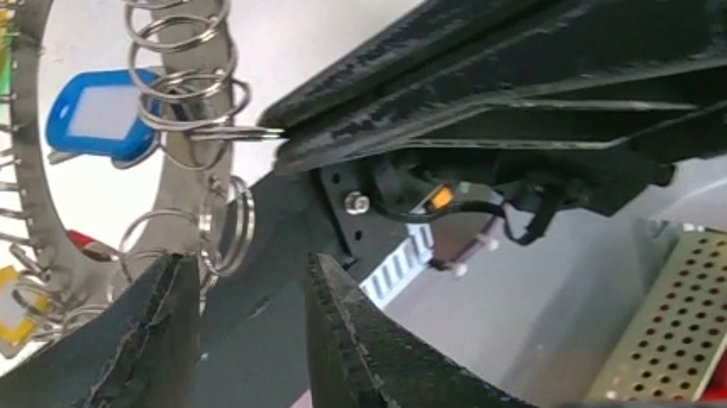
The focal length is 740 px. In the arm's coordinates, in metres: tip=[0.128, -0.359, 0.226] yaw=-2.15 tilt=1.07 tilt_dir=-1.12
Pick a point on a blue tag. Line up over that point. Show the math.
Blue tag: at (95, 127)
Where the gripper would land: (34, 232)
Error right in the image: about -0.008 m, ignoring height (the point only appears right of the landing spot because of the viewpoint)
Error up in the image: about 0.030 m
Image right, in the arm's axes = (cos(yaw), sin(yaw)) = (cos(-2.15), sin(-2.15)) = (-0.547, -0.837)
Image up, in the arm's axes = (-sin(yaw), cos(yaw)) = (0.837, -0.547)
Move = error right * image right + error up * image up = -0.008 * (-0.547, -0.837) + 0.030 * (0.837, -0.547) = (0.029, -0.010) m
Goal = tip + move = (0.128, -0.359) + (0.029, -0.010) = (0.157, -0.369) m
Length of the move = sqrt(0.029^2 + (-0.010)^2) = 0.031 m
Lined up already (within 0.02 m)? 0.031 >= 0.02, so no
